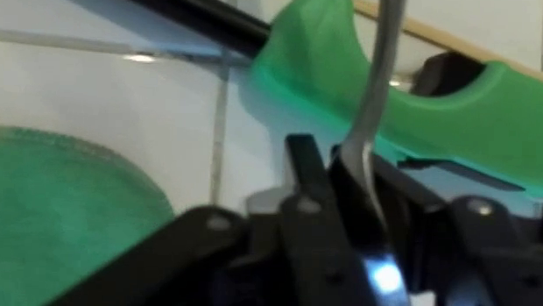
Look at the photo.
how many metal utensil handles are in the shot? There is one metal handle.
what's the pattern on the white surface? It has a tile pattern with greyish grout lines.
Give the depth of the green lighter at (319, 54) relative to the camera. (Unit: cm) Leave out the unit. 19
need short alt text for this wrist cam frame Gripper and utensil over white tiles
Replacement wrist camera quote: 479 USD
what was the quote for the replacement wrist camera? The quote was 479 USD.
